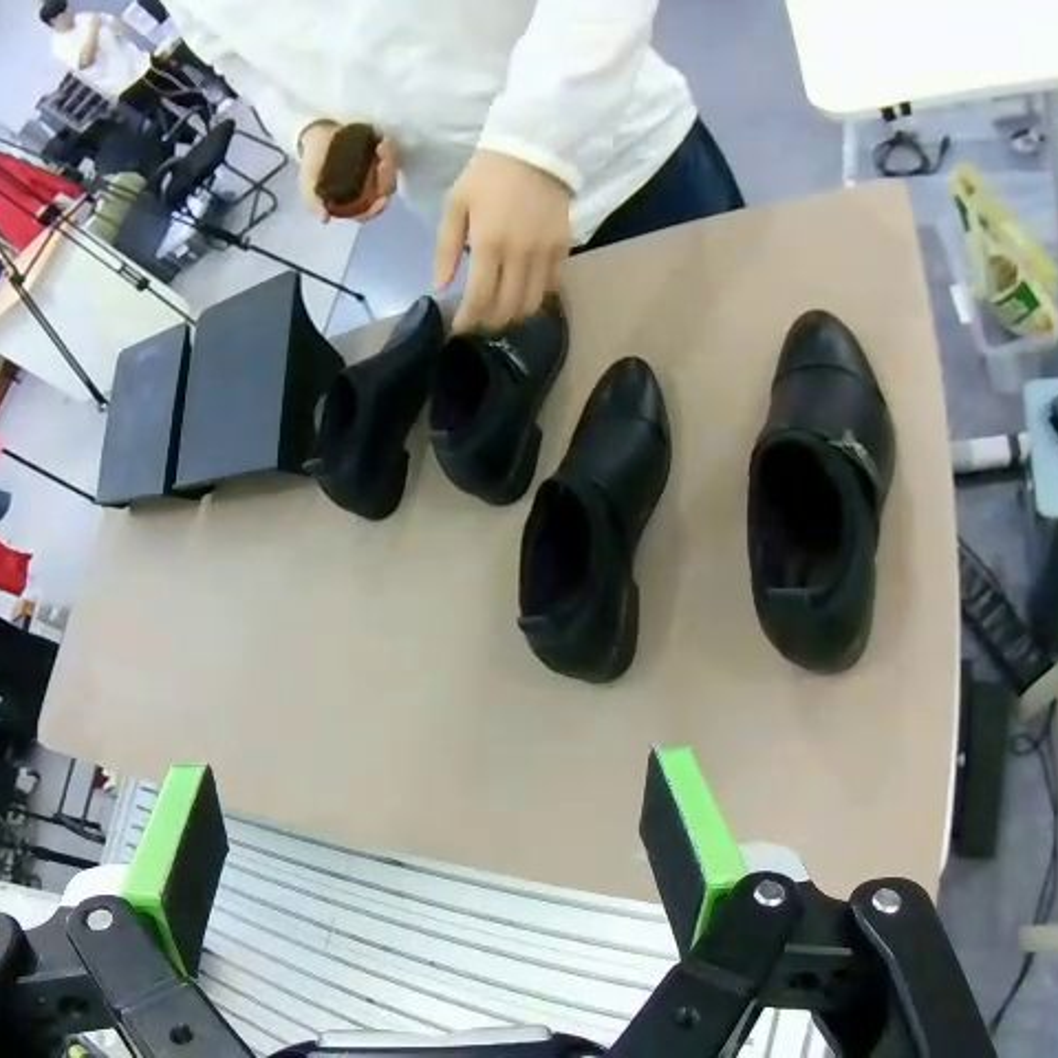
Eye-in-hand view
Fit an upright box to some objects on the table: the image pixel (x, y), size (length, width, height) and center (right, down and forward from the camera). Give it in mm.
- black leather shoe: [823, 457]; [267, 80, 103]; [200, -41, 506] mm
- black leather shoe: [578, 594]; [264, 73, 97]; [59, -20, 597] mm
- black leather shoe: [490, 393]; [204, 74, 91]; [-23, -122, 714] mm

